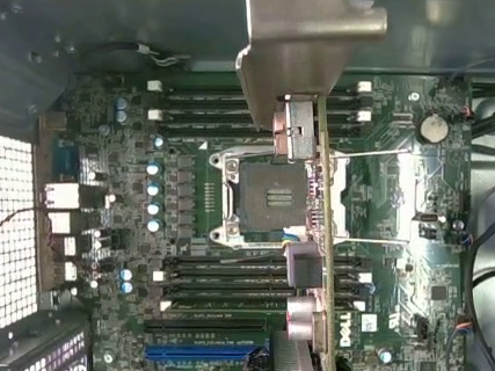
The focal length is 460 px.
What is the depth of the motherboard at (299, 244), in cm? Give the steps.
Physical size: about 29.4 cm
Opposite edges: (64, 252), (470, 239)
Size in the image = sqrt((470 - 64)^2 + (252 - 239)^2) = 406 px
Depth = focal length * physical size / size in the image = 460 * 29.4 / 406 = 33.3 cm
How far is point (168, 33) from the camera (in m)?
0.253
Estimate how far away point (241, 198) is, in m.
0.334
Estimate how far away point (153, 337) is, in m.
0.343
